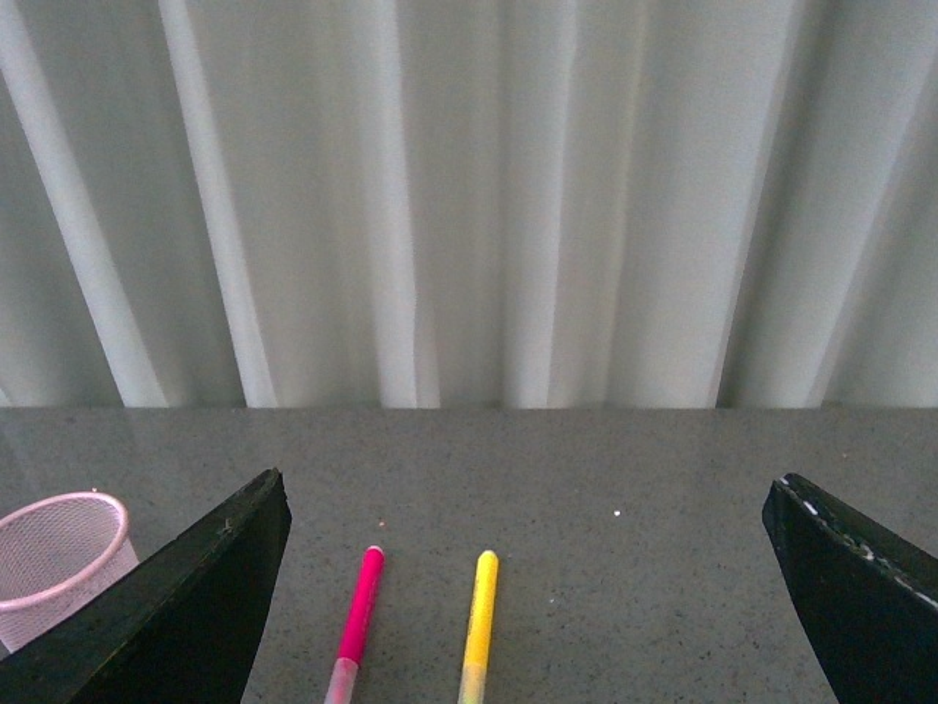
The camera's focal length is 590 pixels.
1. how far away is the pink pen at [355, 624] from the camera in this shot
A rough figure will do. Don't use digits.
Three hundred ninety-six millimetres
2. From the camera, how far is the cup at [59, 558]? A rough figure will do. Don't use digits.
Three hundred seventy-two millimetres
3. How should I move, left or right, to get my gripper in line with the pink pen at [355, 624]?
Left
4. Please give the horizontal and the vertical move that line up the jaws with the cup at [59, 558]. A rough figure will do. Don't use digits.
Left: two hundred seventy-three millimetres / down: two hundred twenty-seven millimetres
